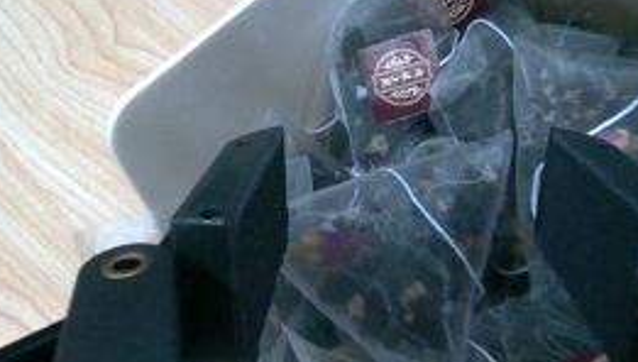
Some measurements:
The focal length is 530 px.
From where this photo was taken, how far away is the spot at x=409, y=155? No need to be exact. Write numbers in words.
thirteen centimetres
Is it the case that the spot at x=299, y=106 lies farther from the camera than the spot at x=23, y=223?
no
If you measured straight from the spot at x=487, y=206 to the spot at x=40, y=130 with a ruler, what would you get? No need to be exact. Write numbers in words.
twenty-two centimetres
